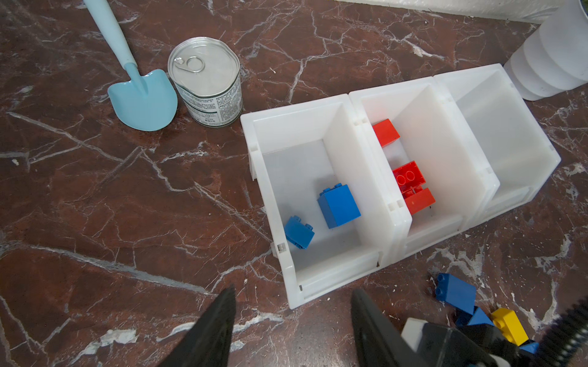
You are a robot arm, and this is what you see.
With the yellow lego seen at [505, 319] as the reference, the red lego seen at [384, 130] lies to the left in the picture.
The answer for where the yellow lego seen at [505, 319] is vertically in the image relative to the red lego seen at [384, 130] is down.
